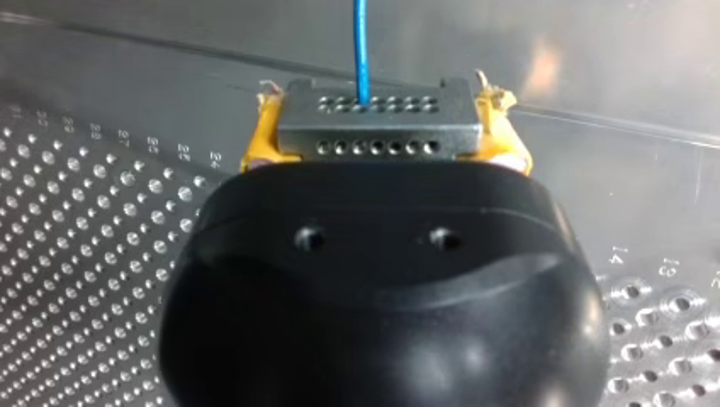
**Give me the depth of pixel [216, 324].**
Pixel [216, 324] sits about 7.3 cm away.

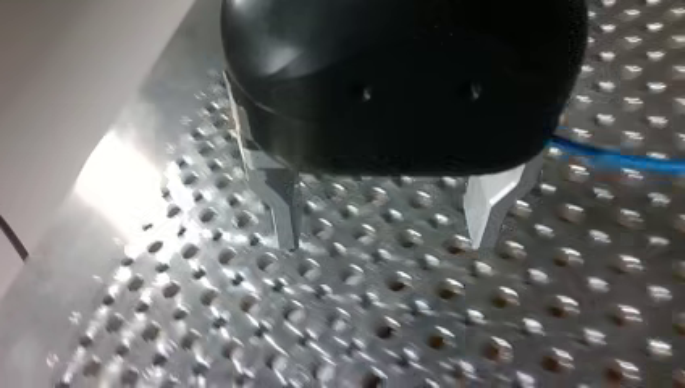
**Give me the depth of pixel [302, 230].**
Pixel [302, 230] sits about 22.3 cm away.

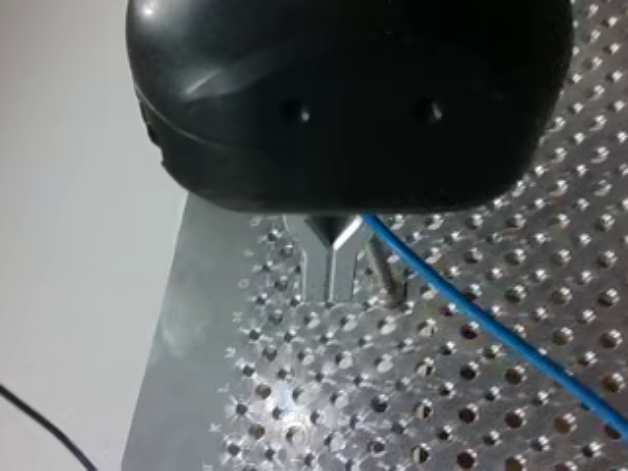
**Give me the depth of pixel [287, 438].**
Pixel [287, 438] sits about 29.2 cm away.

